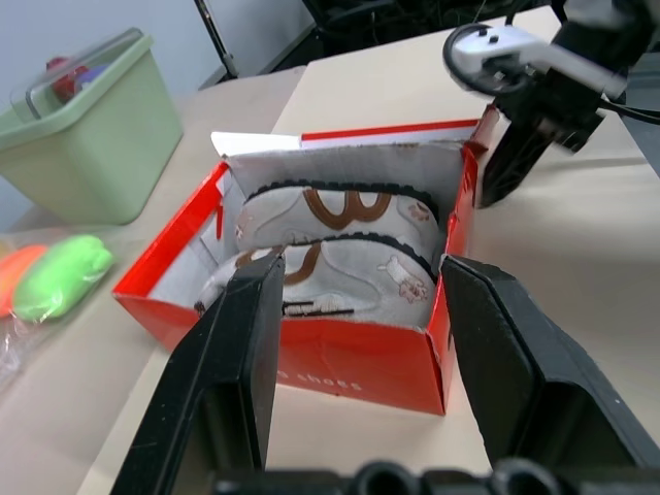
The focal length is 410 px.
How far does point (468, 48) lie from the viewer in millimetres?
242

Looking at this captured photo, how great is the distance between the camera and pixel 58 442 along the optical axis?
28.1 centimetres

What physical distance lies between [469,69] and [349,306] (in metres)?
0.160

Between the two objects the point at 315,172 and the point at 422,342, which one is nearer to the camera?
the point at 422,342

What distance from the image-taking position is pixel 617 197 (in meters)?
0.290

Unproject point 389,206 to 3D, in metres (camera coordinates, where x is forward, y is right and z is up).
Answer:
(0.270, 0.039, 0.027)

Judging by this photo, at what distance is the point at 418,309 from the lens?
0.720 ft

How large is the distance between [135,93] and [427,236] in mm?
445

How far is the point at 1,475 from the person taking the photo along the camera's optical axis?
27.5 cm

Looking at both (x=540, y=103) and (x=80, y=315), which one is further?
(x=80, y=315)

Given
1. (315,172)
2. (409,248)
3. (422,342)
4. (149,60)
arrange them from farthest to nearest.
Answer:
(149,60) > (315,172) > (409,248) > (422,342)

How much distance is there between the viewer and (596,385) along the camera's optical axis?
61mm

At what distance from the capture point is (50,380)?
32.9 centimetres

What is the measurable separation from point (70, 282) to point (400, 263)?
31.3 centimetres

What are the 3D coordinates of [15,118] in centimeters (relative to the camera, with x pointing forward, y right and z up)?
(48.4, -37.9, 15.6)

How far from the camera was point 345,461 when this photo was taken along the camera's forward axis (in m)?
0.213

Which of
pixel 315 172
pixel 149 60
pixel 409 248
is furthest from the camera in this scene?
pixel 149 60

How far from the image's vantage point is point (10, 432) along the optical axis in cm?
30.1

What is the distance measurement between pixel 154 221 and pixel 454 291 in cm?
43.8

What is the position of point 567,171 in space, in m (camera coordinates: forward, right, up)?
(0.323, 0.191, 0.061)

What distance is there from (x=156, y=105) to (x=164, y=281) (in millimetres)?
374

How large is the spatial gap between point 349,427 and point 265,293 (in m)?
0.176

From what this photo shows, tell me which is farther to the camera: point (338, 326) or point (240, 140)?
point (240, 140)
